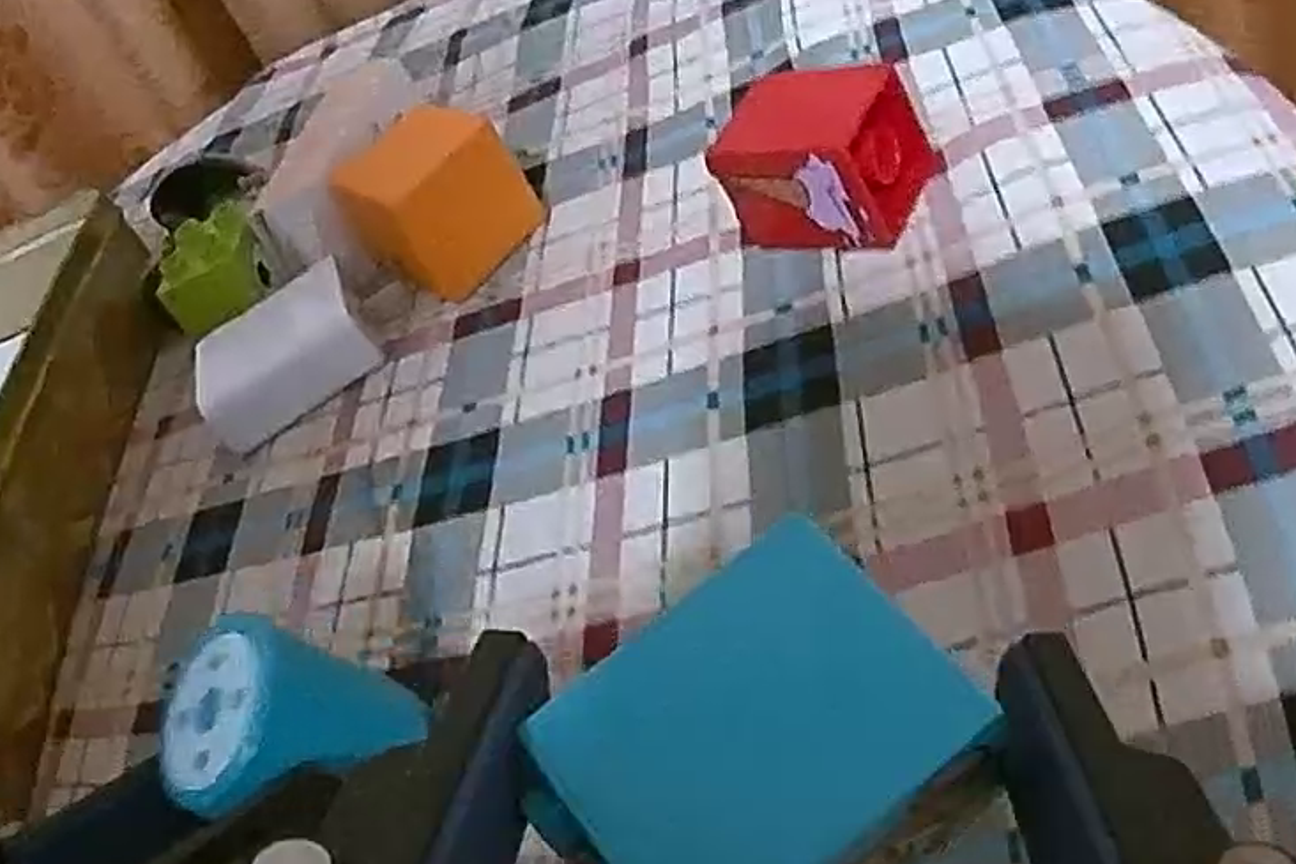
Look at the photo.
The blue block at (777, 742) and the orange cube at (434, 191) sit about 21.8 centimetres from each other.
A gripper closing on the orange cube needs an opening of about 4.7 centimetres.
